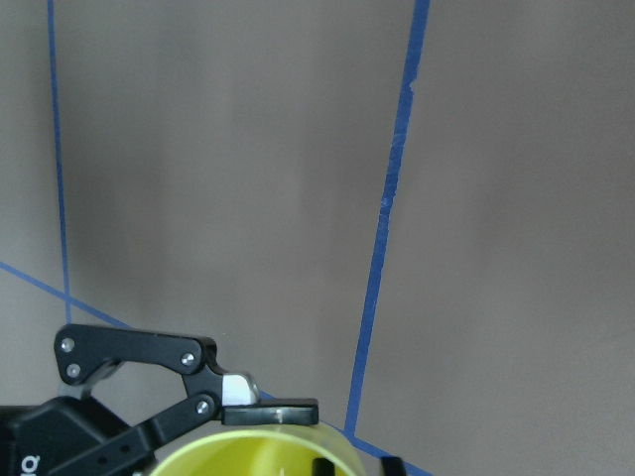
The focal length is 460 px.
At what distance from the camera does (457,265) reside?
315 mm

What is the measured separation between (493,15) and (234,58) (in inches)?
7.77

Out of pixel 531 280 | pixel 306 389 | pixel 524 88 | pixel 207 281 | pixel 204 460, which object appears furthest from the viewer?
pixel 207 281

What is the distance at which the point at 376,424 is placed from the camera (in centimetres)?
37.9

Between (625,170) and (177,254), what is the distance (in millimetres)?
373

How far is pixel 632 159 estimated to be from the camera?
0.829ft

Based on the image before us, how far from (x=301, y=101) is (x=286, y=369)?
23.4 cm

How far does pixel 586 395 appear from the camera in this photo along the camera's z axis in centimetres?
29.1

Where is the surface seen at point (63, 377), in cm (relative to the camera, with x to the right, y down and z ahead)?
(-9.7, 5.4, 17.5)

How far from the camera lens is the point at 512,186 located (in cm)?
28.6

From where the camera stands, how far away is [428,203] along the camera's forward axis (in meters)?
0.315

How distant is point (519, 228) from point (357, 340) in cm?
15.3

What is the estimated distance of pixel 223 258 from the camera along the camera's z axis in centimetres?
42.3

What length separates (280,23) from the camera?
340mm

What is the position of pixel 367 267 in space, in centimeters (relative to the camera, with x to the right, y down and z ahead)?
(3.8, 2.4, 35.0)

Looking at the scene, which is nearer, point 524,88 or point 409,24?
point 524,88

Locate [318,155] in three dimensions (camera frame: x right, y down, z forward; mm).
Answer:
(1, -62, 349)

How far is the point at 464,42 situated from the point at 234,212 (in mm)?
228

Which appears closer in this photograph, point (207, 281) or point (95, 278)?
point (207, 281)

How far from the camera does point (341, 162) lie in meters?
0.341

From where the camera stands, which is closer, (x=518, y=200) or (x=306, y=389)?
(x=518, y=200)

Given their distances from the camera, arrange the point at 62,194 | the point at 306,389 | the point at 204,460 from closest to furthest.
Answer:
the point at 204,460 < the point at 306,389 < the point at 62,194

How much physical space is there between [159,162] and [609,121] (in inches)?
14.31
